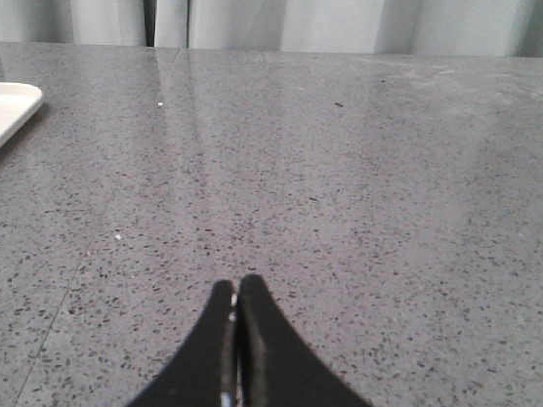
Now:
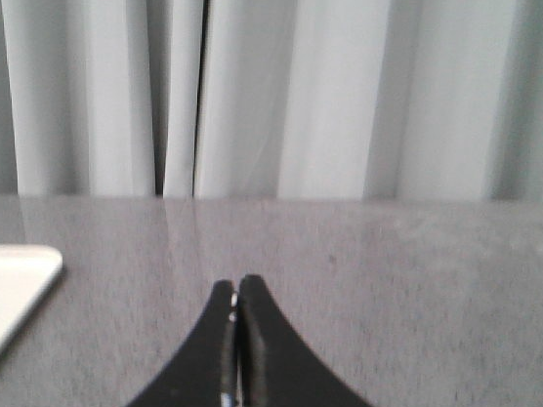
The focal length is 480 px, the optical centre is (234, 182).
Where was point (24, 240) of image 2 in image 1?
[3, 80]
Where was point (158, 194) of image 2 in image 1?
[149, 46]
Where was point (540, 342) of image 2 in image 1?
out of view
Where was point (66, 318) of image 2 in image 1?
[49, 148]
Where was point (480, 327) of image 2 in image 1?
[497, 163]
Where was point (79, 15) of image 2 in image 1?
out of view
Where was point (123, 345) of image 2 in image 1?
[110, 172]
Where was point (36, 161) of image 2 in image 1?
[12, 2]
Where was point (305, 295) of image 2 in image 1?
[308, 134]
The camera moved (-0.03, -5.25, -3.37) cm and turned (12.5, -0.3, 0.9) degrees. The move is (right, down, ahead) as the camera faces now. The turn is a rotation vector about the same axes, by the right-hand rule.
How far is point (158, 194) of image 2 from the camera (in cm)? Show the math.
Match in image 1: (149, 46)
Lens distortion: small
Corrected for the turn = (149, 46) rotated by (-12.5, 0.3, -0.9) degrees = (153, 155)
Shift in y = 155 - 194 = -39 px
Pixels from centre = 155 - 182 = -27 px
Depth = (focal length * move down - pixels from centre * move ahead) / shift = (480 * (-5.25) - (-27) * (-3.37)) / (-39) = (-2520 - 90.99) / (-39) = -2610.99 / (-39) = 66.9 cm
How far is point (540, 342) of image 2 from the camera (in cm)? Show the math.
Match in image 1: out of view, so can't triangulate
Depth by eye ≈ 35.4 cm
